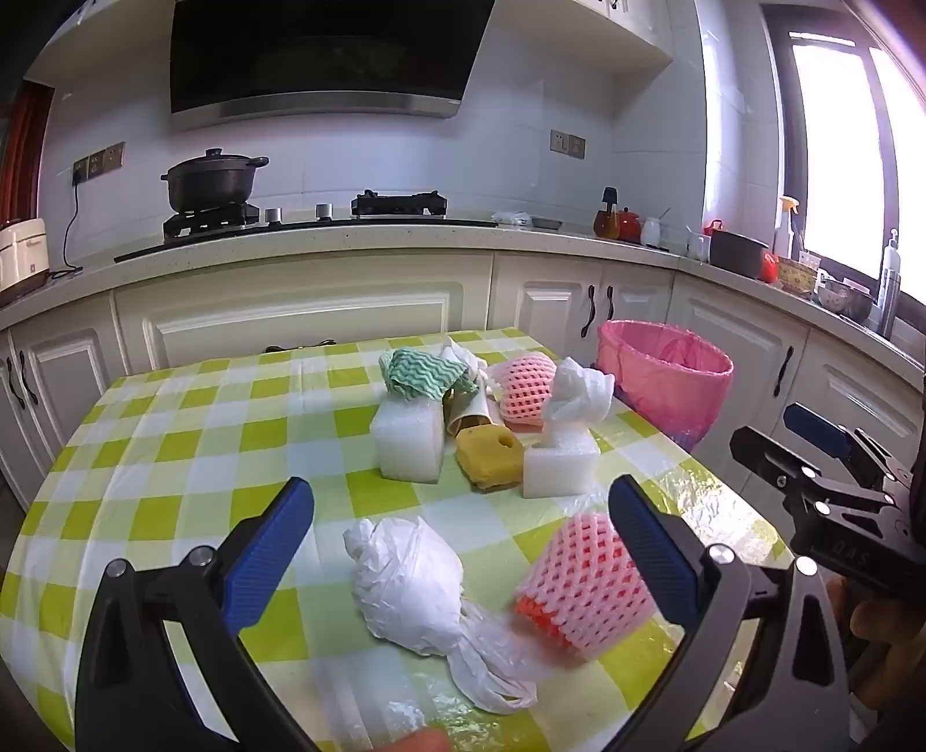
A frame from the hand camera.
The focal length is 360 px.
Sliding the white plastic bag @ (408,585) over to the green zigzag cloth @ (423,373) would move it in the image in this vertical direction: up.
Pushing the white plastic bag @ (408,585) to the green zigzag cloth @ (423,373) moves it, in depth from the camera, farther
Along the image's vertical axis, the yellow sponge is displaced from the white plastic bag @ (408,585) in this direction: up.
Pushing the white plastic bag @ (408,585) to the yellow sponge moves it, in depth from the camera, farther
